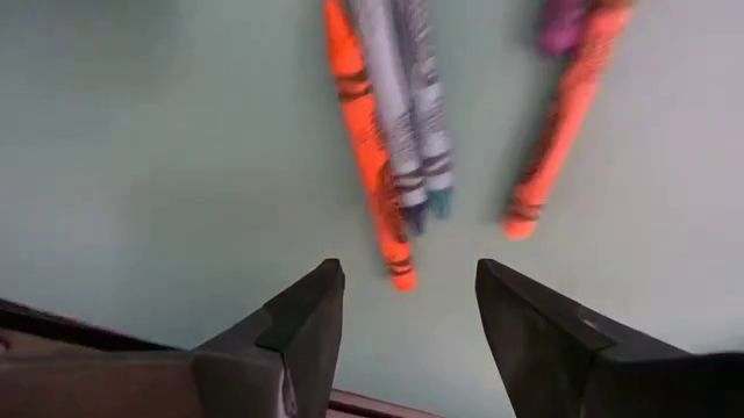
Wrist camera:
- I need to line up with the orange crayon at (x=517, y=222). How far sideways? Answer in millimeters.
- 46mm to the right
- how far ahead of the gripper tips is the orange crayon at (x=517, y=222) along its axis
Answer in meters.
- 0.041m
